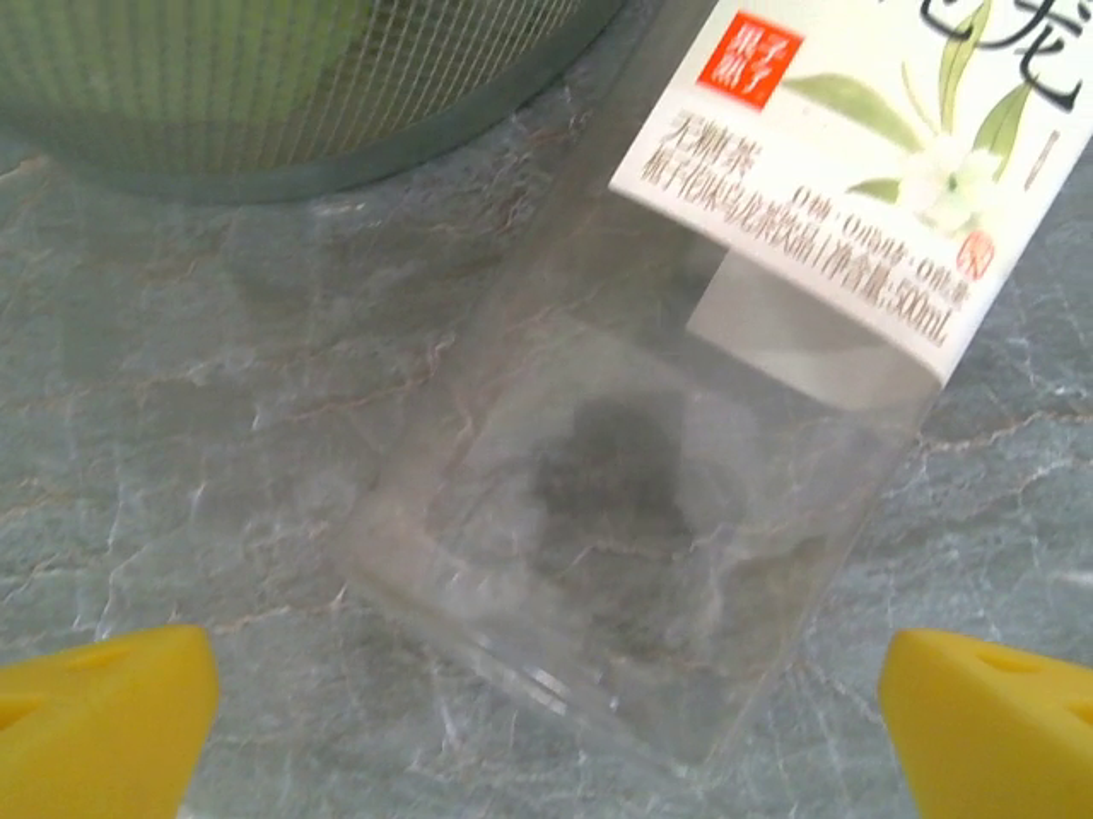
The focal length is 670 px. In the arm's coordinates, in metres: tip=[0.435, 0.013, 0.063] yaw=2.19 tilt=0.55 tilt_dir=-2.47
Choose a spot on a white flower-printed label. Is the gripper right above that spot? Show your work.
White flower-printed label: at (865, 171)
Going straight down, the gripper lands at: (557, 597)
Gap right in the image ~ 0.046 m
Gap up in the image ~ 0.068 m
Image right, in the arm's axes = (cos(yaw), sin(yaw)) = (cos(2.19), sin(2.19)) = (-0.580, 0.814)
Image up, in the arm's axes = (-sin(yaw), cos(yaw)) = (-0.814, -0.580)
Move = gap right * image right + gap up * image up = 0.046 * (-0.580, 0.814) + 0.068 * (-0.814, -0.580) = (-0.082, -0.002) m
Target = tip + move = (0.435, 0.013) + (-0.082, -0.002) = (0.353, 0.011) m
Distance to move = sqrt((-0.082)**2 + (-0.002)**2) = 0.082 m
Lined up (within 0.02 m)? 0.082 >= 0.02, so no
